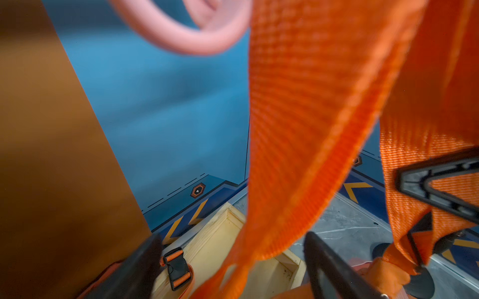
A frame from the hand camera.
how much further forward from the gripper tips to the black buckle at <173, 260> 0.148 meters more.
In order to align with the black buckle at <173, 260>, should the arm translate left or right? I'd say left.
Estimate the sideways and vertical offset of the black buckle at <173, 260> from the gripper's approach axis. Shift 0.125 meters left and 0.265 meters down.
